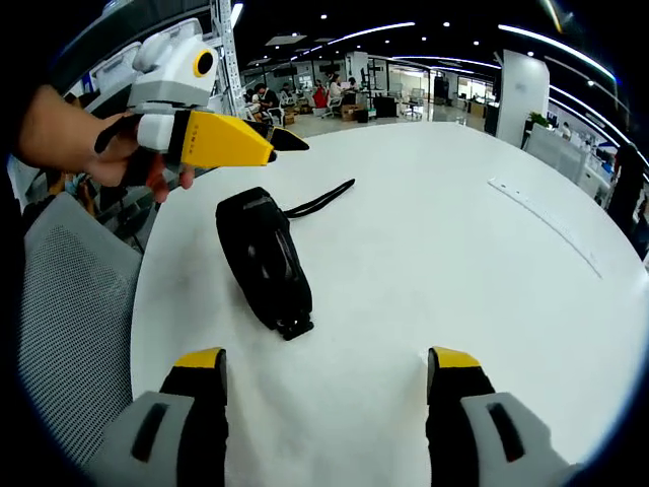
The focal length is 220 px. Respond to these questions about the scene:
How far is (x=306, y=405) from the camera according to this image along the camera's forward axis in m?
0.11

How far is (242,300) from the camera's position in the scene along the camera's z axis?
6.93 inches

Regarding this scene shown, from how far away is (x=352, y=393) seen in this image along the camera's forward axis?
11.5 centimetres

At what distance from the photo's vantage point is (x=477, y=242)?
198 millimetres

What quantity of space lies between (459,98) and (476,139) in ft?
19.20

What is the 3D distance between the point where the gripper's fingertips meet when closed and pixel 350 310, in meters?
0.04

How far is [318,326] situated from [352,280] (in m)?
0.05

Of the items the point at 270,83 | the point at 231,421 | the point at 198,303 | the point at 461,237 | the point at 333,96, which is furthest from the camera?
the point at 270,83

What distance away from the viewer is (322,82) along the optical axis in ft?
14.67

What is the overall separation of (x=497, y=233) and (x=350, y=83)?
495.8 cm

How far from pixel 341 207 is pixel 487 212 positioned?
208 mm

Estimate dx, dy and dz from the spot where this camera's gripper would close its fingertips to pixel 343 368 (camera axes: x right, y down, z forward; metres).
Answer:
(0.006, 0.017, 0.003)

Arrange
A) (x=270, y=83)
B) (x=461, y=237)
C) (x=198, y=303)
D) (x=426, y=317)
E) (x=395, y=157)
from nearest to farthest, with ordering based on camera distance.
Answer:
(x=426, y=317), (x=198, y=303), (x=461, y=237), (x=395, y=157), (x=270, y=83)

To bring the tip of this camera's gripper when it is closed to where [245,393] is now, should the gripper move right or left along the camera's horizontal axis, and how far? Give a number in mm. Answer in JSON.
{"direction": "left", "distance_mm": 61}

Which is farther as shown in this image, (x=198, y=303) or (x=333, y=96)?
(x=333, y=96)

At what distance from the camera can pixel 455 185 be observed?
0.962ft

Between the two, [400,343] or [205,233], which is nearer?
[400,343]

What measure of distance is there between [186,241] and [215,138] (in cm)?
22.5

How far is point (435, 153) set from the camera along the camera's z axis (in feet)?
1.32

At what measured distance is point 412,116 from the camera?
4005 mm

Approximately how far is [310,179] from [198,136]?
0.26 meters

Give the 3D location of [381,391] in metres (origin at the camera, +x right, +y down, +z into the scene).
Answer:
(0.034, 0.090, 0.114)

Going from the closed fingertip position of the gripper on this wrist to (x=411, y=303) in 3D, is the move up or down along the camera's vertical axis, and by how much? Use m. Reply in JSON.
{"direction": "up", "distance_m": 0.020}

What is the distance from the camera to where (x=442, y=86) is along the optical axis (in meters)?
3.89

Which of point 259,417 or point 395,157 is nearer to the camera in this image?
point 259,417

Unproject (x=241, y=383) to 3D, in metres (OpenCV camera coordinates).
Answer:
(-0.062, 0.094, 0.123)

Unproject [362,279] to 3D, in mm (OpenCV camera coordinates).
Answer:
(29, 24, 182)
